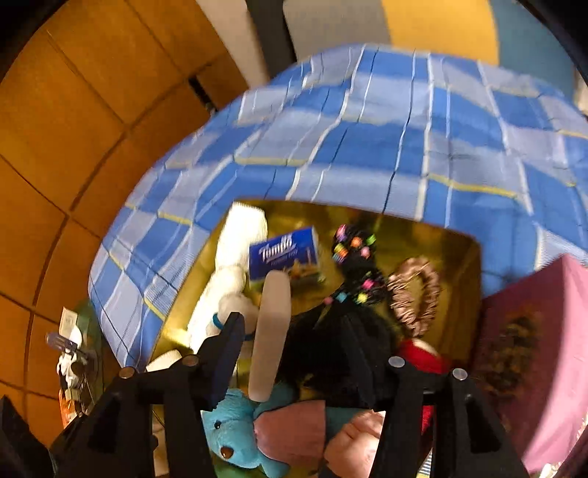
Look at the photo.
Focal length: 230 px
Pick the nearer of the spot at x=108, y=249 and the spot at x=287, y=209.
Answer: the spot at x=287, y=209
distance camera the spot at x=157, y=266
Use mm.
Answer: roughly 345 millimetres
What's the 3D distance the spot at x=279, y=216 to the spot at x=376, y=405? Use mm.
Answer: roughly 225 millimetres
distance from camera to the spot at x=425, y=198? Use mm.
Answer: roughly 225 millimetres
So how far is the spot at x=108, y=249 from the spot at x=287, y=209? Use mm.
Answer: roughly 605 millimetres
